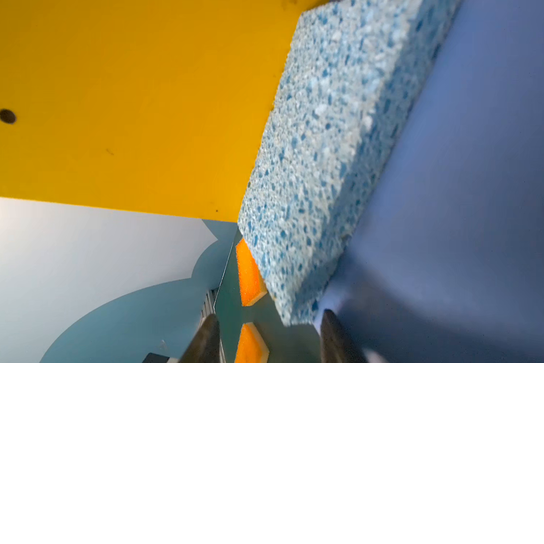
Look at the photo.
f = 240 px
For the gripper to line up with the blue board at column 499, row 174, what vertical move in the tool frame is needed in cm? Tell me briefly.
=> Go 6.4 cm up.
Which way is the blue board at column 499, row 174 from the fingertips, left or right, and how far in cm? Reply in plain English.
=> 5.6 cm to the right to line up with the blue board at column 499, row 174.
